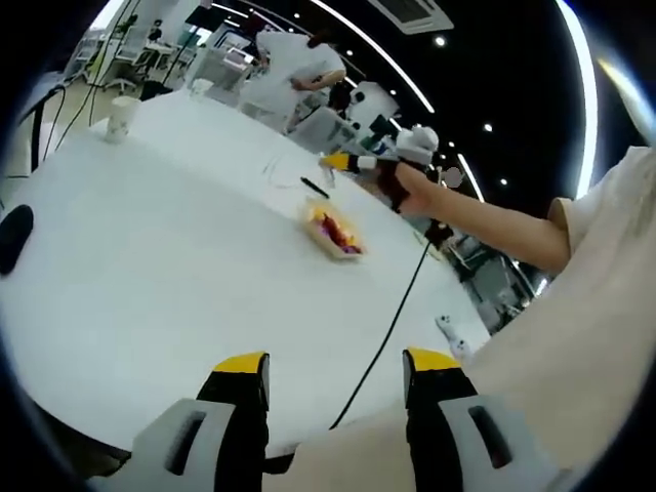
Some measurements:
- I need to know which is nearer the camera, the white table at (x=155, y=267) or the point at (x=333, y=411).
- the white table at (x=155, y=267)
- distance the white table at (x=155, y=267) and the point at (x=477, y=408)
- 0.305 m
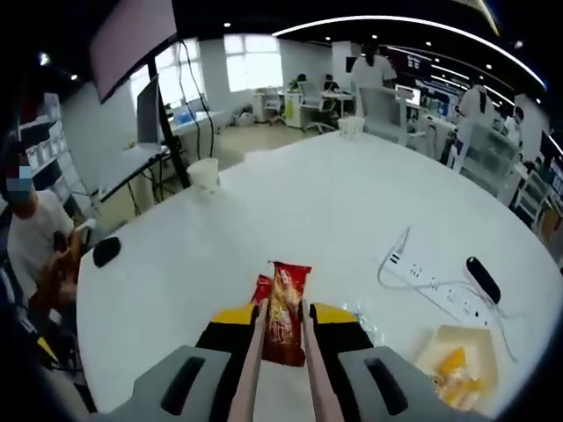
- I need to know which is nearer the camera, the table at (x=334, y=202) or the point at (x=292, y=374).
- the point at (x=292, y=374)
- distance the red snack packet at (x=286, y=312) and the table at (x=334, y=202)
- 0.291 m
